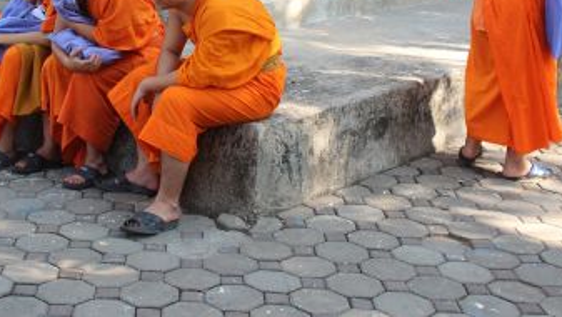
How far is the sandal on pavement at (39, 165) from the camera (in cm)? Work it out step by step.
Edges: (10, 171), (59, 160)
True size ~ 25.5 cm
Apparent size = sqrt((59 - 10)**2 + (171 - 160)**2) = 50 px
Focal length ~ 1020 px
Depth = focal length * true size / apparent size = 1020 * 25.5 / 50 = 520.2 cm
